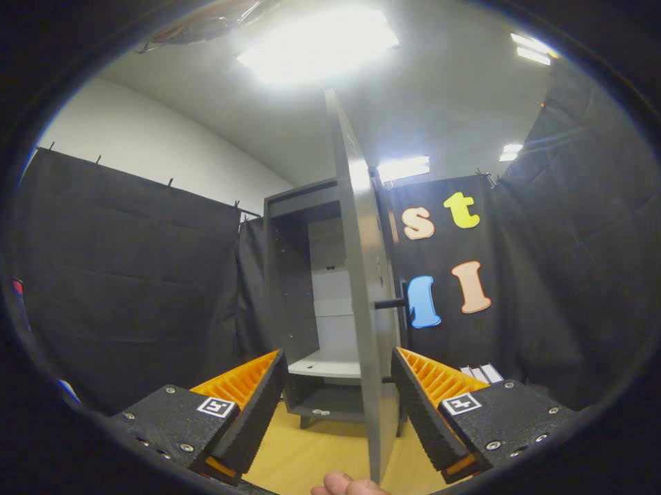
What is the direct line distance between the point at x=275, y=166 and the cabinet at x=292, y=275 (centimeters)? Just about 213 cm.
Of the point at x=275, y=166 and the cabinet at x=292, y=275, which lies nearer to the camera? The cabinet at x=292, y=275 is in front.
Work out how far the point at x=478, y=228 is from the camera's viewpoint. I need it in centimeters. Roughly 105 cm.
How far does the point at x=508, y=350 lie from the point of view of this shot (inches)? Somewhere near 29 in.
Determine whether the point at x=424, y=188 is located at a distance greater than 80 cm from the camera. Yes
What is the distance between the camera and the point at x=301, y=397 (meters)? 0.53 m.
